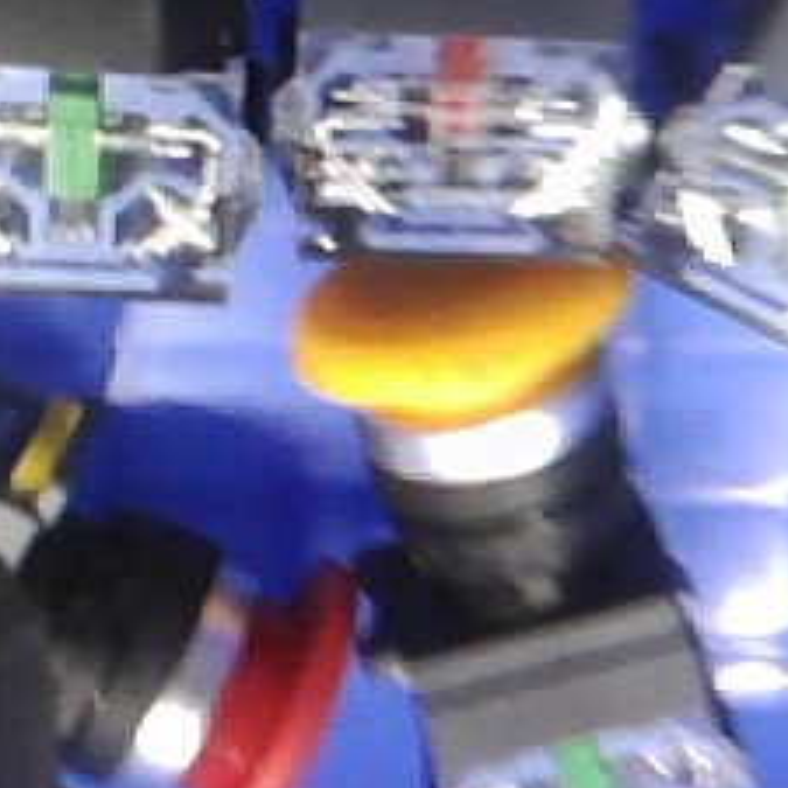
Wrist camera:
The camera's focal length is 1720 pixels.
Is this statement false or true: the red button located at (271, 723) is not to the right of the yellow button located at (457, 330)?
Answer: True
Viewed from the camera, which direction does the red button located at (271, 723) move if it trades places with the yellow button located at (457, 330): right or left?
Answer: Right
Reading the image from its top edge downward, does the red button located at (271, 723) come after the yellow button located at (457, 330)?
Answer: Yes
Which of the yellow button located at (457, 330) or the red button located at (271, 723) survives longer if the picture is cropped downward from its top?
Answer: The red button
